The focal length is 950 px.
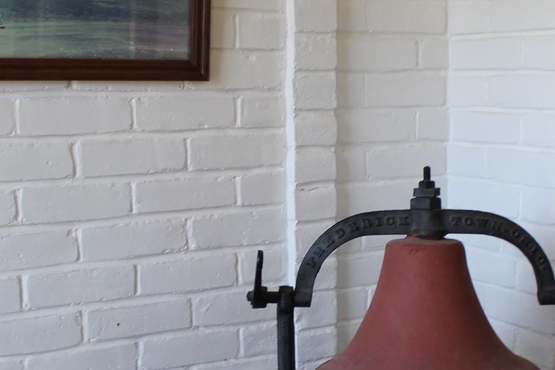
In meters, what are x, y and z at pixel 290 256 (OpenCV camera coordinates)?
(0.03, 0.17, 2.21)

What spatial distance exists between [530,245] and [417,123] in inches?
26.5

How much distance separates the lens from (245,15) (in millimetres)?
2139

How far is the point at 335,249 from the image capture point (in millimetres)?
1882

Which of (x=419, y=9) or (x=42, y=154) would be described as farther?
(x=419, y=9)

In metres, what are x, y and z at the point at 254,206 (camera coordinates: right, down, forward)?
(-0.05, 0.05, 2.18)

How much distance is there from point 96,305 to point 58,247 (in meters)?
0.15

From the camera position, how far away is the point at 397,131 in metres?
2.32

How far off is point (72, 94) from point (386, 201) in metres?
0.79

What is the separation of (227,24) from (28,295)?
0.71m

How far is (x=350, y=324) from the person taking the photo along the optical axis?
2291mm

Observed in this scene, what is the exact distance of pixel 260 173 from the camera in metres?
2.18

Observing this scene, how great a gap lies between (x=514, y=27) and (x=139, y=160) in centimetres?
90

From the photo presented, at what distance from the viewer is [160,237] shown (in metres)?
2.09

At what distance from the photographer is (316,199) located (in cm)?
220

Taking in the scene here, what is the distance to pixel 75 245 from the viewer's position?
6.59 ft

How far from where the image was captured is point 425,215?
1.69 m

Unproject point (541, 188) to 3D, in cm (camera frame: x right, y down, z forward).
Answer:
(60, 1, 212)

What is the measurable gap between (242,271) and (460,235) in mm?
558
